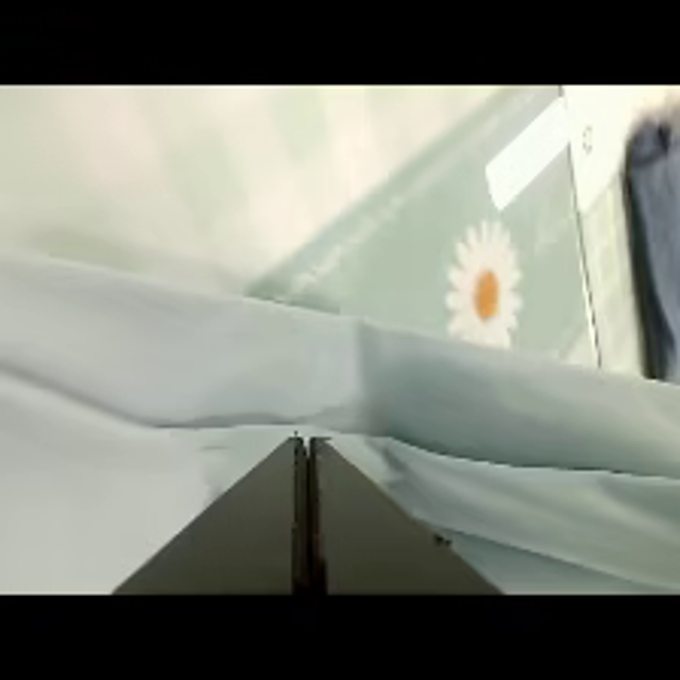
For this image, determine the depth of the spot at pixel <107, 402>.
It's 33.8 centimeters away.
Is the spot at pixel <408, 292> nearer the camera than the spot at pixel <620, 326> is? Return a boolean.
true
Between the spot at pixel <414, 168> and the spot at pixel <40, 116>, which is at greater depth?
Probably the spot at pixel <414, 168>.
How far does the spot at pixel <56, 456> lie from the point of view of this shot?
It's 32.4 centimeters away.
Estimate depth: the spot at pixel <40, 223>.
I'd estimate 30.6 centimeters.
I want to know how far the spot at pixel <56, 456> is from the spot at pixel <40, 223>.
~10.2 centimeters
